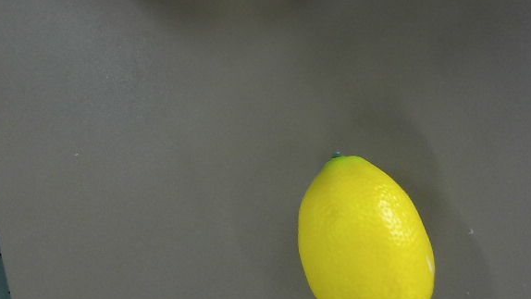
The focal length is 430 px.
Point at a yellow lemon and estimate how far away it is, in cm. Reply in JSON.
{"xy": [366, 255], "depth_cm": 19.8}
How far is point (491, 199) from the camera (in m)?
0.247
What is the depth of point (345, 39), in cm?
28.0
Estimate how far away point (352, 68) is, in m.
0.276
